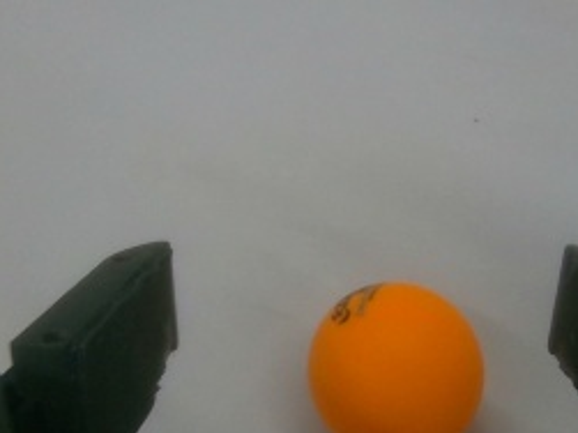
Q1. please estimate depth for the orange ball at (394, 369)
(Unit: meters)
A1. 0.103 meters

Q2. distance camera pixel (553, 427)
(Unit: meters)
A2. 0.126 meters

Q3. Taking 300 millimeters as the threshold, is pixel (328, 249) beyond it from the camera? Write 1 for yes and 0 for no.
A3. 0

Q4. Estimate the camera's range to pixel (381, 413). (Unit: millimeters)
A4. 104 millimeters

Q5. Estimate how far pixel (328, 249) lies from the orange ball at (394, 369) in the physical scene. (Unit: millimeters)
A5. 67 millimeters

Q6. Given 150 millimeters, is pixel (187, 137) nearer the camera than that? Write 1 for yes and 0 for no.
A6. 0

